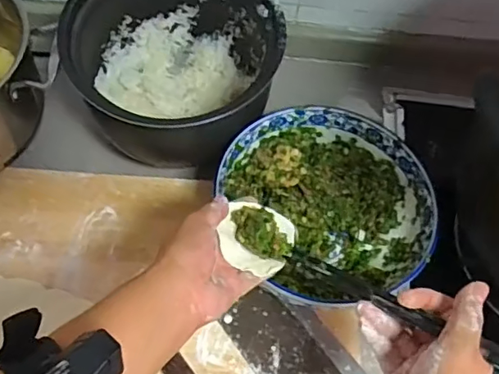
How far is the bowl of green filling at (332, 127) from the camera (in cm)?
58.4
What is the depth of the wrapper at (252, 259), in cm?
47.6
